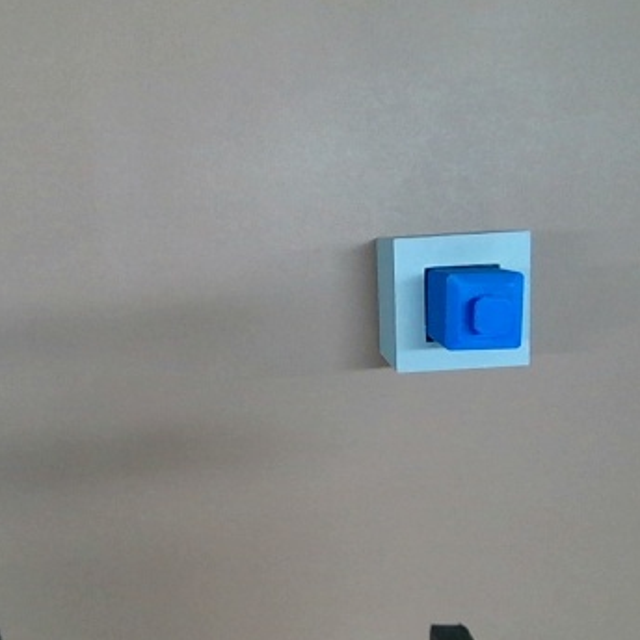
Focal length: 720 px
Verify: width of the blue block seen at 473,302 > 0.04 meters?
Yep.
